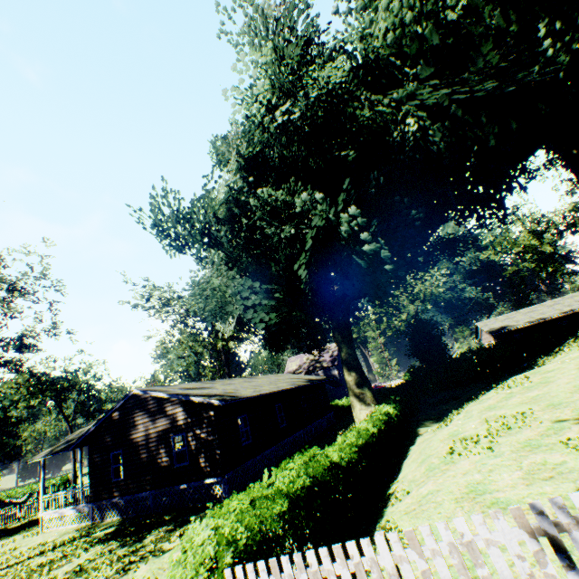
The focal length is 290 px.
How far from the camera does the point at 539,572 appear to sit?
3.87m

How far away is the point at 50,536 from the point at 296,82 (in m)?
28.7

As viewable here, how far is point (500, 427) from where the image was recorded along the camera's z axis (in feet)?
27.6

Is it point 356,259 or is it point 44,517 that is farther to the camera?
point 44,517

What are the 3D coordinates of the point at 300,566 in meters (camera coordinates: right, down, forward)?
(0.15, 3.64, 3.80)

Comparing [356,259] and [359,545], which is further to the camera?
[356,259]

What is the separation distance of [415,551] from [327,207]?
11.6 metres

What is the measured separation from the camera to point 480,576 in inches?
121

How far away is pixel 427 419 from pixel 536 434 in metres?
12.8

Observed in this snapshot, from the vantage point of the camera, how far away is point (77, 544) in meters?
14.0

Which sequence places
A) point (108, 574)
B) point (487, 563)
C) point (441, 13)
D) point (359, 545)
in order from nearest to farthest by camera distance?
point (487, 563) < point (359, 545) < point (108, 574) < point (441, 13)

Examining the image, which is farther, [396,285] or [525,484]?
[396,285]

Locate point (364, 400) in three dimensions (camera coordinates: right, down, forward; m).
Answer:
(5.32, 7.90, 20.62)

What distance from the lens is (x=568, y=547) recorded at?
13.0 feet

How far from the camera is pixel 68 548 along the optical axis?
13.8 m

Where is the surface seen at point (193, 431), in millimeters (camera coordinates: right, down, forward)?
(-5286, 7768, 15883)

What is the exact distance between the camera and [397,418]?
17250 mm

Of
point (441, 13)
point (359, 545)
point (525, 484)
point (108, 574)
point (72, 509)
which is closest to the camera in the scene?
point (525, 484)

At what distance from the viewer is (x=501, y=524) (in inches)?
122

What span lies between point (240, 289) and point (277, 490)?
1604 centimetres

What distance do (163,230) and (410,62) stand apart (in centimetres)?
1661

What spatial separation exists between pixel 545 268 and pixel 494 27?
202 feet

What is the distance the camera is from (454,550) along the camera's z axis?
3209 millimetres
